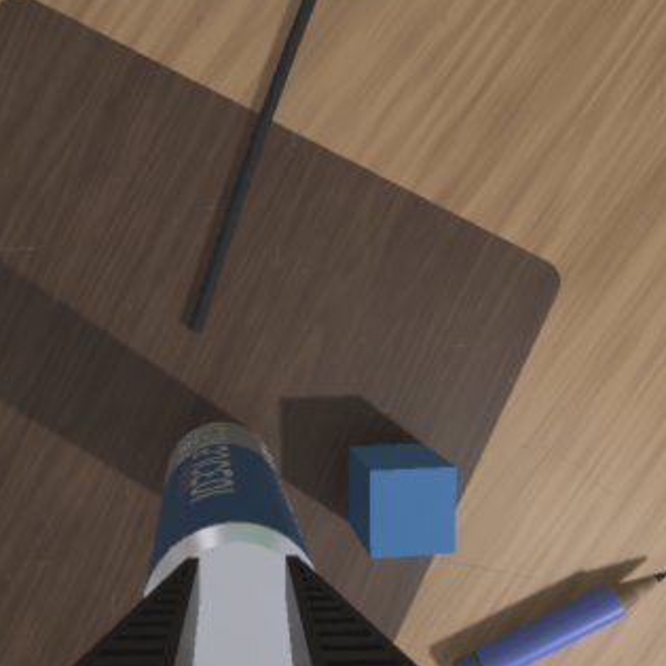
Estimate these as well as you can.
Query: Tell me how much farther the gripper must advance to line up with the block. Measure in cm.
Result: 11.6 centimeters
Query: gripper to the block: go left or go right?
Result: Right
Query: Which horizontal and vertical shift centers the end effector on the marker in cm?
Result: Right: 16.0 centimeters, down: 10.9 centimeters
Query: how much further forward from the gripper tips to the can
Measure in cm.
Result: 1.8 centimeters
Query: Under 40 centimeters from my fingertips to pixel <339, 461>? True or false?
Result: True
Query: How far ahead, along the approach direction, is the marker from the gripper fingers in cm?
Result: 14.8 centimeters
Query: Fingertips to pixel <13, 474>: how far in cm?
Result: 18.4 centimeters
